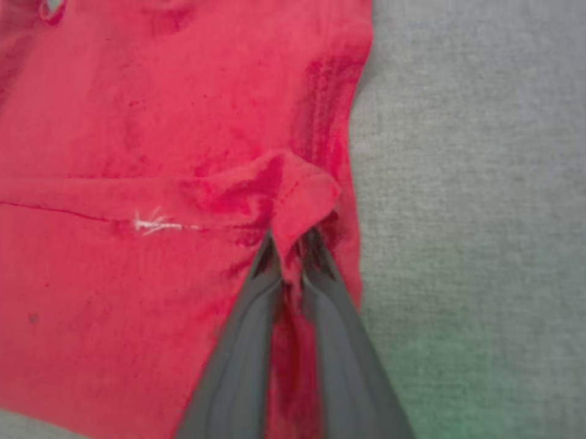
Can you tell how far point (97, 310) is from the camera?
1. 48 millimeters
2. 229 millimeters
3. 104 millimeters
4. 22 millimeters
3
How far does point (195, 51) lie from the point of view of this shot?
1. 100 millimeters
2. 68 millimeters
3. 213 millimeters
4. 146 millimeters
4
Point (85, 323) — depth?
1. 219 millimeters
2. 104 millimeters
3. 151 millimeters
2
Could you estimate how far point (139, 135) is from the camera?
1. 130 millimeters
2. 212 millimeters
1
Work out how far point (470, 153) is from the camera's viewpoint.
1. 106 millimeters
2. 260 millimeters
3. 166 millimeters
1
Can you estimate how far point (139, 135) is from point (195, 51)?
1. 114 millimeters
2. 53 millimeters
2
whats closer to the camera point (124, 147) or point (531, 302)
1. point (124, 147)
2. point (531, 302)
2
